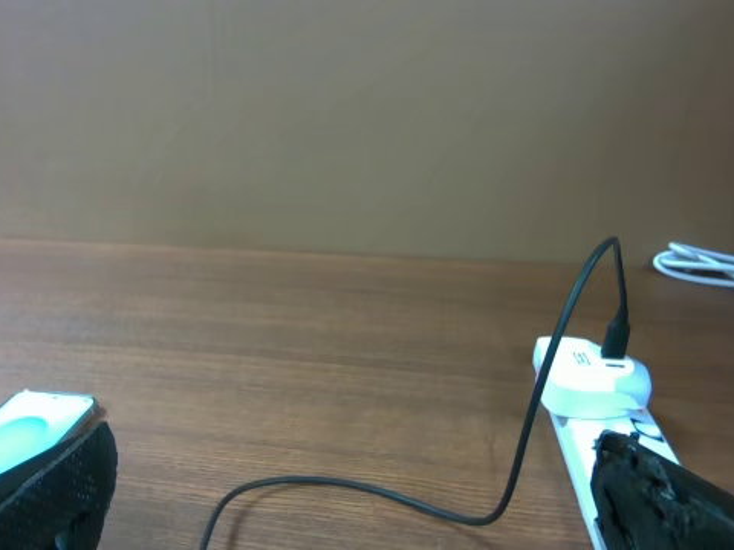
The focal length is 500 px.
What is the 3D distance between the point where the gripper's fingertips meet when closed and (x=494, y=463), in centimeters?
26.9

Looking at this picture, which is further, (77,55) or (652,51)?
(77,55)

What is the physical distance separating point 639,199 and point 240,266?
0.483 meters

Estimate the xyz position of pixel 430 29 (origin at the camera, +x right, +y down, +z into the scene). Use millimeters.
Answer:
(67, -259, 522)

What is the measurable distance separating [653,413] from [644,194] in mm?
308

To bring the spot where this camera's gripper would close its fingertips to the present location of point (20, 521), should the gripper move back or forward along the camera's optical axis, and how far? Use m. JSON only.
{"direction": "back", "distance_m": 0.027}

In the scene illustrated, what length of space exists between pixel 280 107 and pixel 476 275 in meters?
0.301

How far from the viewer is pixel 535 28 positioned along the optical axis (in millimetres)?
516

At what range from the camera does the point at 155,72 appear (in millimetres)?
559

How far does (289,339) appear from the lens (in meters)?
0.460

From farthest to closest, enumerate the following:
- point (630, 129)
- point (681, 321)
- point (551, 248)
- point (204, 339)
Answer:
point (551, 248)
point (630, 129)
point (681, 321)
point (204, 339)

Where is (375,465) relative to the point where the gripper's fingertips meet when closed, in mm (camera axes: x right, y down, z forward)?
(8, 91, 233)

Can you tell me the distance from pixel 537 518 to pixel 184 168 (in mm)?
531

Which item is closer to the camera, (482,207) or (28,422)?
(28,422)

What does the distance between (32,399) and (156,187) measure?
32.9 cm

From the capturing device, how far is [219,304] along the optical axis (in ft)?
1.693

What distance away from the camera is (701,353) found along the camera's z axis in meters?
0.455

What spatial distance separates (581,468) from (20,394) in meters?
0.403

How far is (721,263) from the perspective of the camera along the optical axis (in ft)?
1.886

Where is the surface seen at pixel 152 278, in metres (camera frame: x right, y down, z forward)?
(-0.249, 0.004, 0.567)

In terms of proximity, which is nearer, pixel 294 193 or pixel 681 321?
pixel 681 321

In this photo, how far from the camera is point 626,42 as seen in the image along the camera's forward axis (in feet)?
1.693

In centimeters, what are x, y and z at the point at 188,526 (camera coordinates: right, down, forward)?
(-10.3, 14.6, 28.3)

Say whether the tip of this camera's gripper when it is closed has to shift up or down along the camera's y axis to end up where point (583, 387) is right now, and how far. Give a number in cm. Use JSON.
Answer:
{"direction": "down", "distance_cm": 3.9}

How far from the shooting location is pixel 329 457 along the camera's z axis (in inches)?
13.15

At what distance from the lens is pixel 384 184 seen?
0.601m

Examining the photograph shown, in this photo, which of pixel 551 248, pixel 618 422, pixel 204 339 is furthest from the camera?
pixel 551 248
